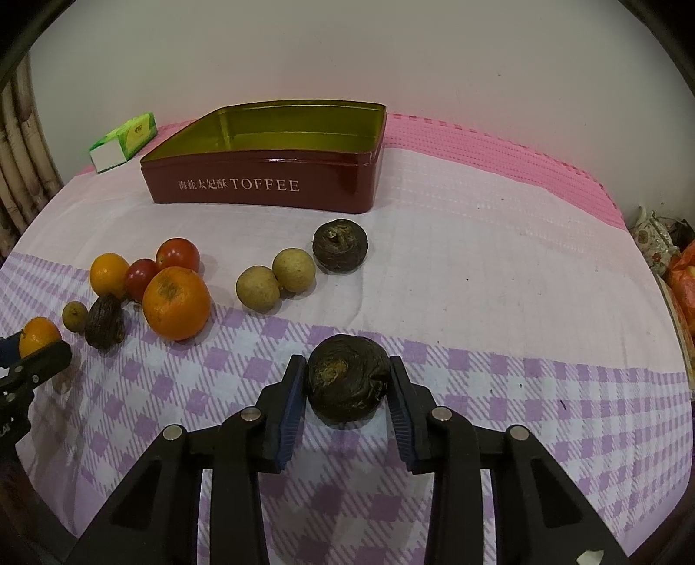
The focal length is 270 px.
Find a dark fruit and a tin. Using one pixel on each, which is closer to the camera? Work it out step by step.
Dark fruit: at (346, 384), depth ≈ 9.5 cm
Tin: at (260, 187), depth ≈ 19.1 cm
Depths: 9.5 < 19.1
Answer: dark fruit
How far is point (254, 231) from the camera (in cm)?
18.6
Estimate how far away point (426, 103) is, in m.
0.34
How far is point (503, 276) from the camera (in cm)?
16.6
